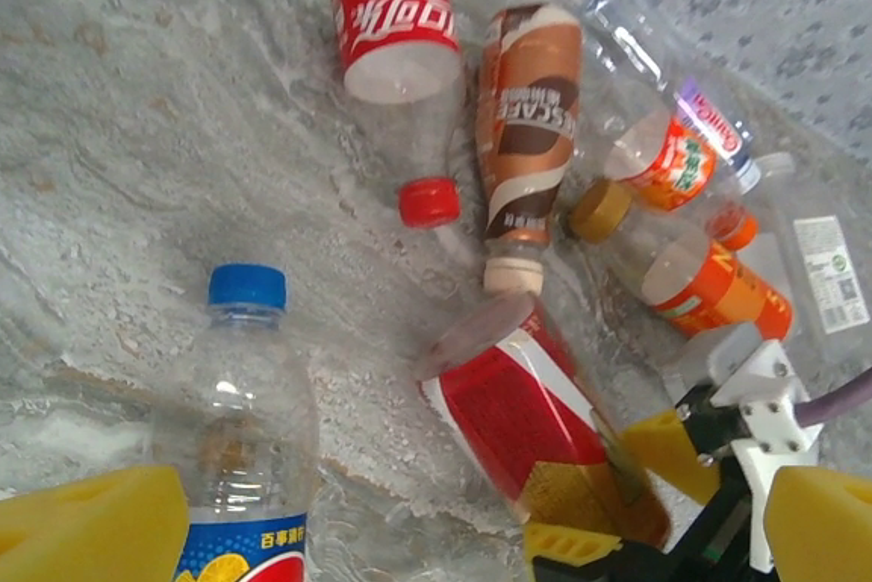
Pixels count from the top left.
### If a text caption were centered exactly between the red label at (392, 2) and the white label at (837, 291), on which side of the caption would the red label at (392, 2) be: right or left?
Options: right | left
left

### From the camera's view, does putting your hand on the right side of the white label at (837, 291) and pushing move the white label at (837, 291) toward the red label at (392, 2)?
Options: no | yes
yes

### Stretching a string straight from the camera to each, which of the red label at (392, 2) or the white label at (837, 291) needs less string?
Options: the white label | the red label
the red label

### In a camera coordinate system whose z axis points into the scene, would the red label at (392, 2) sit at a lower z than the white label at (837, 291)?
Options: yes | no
yes

